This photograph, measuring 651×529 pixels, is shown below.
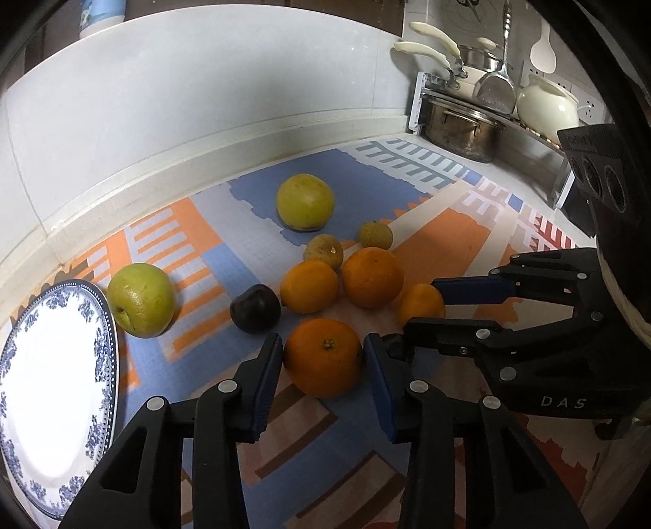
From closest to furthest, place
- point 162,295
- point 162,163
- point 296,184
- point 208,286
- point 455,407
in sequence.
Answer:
point 455,407 < point 162,295 < point 208,286 < point 296,184 < point 162,163

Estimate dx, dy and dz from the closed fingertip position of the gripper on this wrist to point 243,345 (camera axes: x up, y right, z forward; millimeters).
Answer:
(-7, -48, 12)

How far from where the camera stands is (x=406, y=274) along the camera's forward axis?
0.19m

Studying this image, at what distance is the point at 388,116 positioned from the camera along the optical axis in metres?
0.45

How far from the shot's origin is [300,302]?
0.15 m

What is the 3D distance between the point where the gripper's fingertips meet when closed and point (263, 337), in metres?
0.04

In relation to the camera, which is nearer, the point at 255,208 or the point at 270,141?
the point at 255,208

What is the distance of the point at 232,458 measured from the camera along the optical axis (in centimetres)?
4.8

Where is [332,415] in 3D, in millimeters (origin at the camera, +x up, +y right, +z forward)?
(-73, 5, 117)

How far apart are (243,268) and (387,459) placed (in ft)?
0.53

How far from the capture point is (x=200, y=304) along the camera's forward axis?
16.1 centimetres

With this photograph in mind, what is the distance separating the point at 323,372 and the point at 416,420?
5.0 cm

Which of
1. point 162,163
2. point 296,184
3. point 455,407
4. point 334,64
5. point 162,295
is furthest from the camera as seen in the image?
point 334,64

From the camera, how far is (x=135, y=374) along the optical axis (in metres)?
0.12

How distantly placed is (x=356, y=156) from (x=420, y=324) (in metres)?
0.31

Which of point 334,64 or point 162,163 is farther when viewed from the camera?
point 334,64

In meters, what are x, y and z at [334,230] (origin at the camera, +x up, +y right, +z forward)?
(0.042, 0.011, 0.223)

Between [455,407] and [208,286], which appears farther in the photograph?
[208,286]

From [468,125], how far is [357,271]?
484 mm

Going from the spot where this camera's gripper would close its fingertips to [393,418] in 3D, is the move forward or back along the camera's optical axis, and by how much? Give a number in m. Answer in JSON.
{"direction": "back", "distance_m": 0.064}

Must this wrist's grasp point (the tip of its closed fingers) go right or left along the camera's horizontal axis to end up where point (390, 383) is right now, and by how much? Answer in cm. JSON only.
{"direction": "right", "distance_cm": 2.4}

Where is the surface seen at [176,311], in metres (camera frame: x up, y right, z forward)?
(-0.025, -0.103, 0.155)

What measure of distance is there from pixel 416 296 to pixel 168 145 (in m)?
0.31

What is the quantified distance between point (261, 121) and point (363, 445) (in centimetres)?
37.4

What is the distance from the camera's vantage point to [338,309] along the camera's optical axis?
0.16 m

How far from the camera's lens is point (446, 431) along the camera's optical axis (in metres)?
0.05

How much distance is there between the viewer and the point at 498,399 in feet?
0.20
